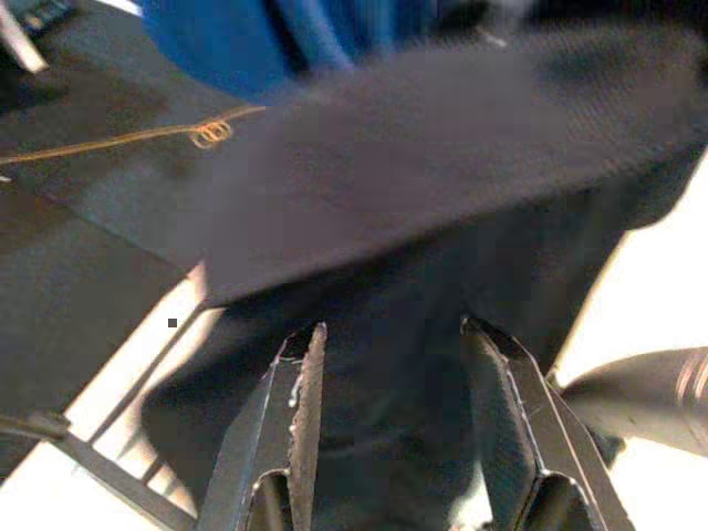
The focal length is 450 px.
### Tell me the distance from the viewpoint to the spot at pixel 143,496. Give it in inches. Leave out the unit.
25.3

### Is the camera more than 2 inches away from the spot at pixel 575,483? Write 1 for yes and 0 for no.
1

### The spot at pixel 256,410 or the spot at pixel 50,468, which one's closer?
spot at pixel 256,410

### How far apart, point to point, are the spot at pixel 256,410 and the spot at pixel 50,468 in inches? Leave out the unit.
35.5

